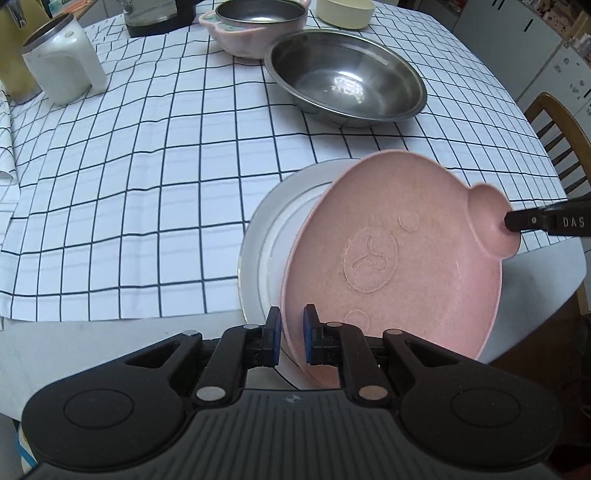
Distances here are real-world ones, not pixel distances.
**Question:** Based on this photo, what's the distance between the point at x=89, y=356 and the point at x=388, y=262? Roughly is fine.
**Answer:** About 26 cm.

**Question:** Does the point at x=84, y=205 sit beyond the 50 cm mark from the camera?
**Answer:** No.

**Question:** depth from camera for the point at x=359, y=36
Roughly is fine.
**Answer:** I'd say 29 cm.

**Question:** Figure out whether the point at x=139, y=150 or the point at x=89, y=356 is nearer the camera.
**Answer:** The point at x=89, y=356 is nearer.

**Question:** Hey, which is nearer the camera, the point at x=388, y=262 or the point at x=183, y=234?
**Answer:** The point at x=388, y=262, by the look of it.

